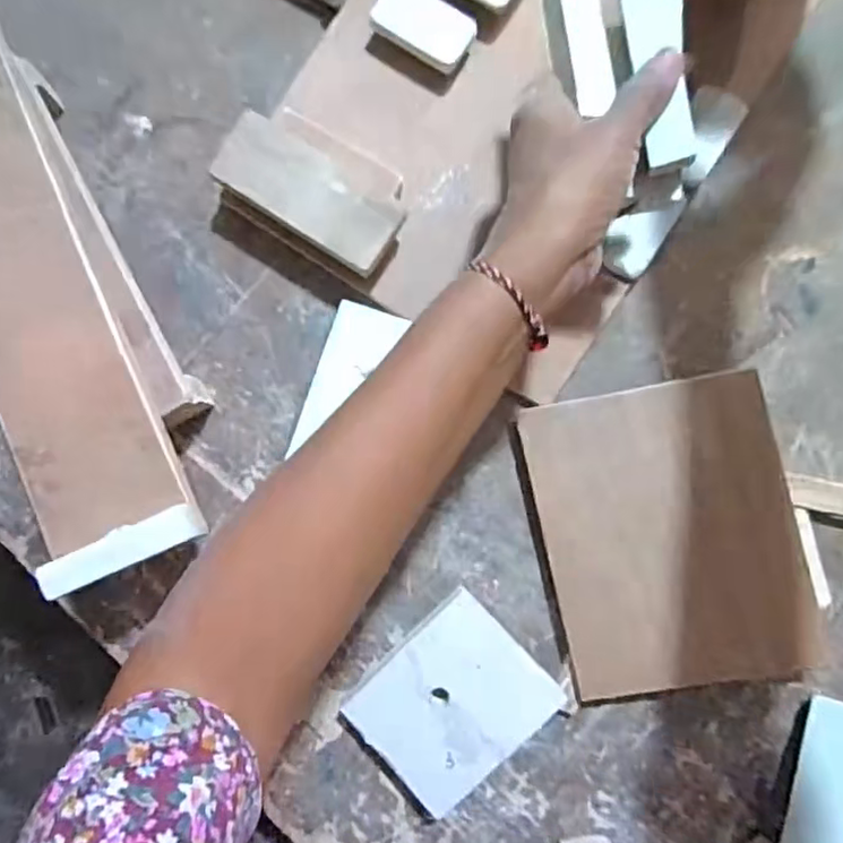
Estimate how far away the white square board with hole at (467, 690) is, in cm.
39.0
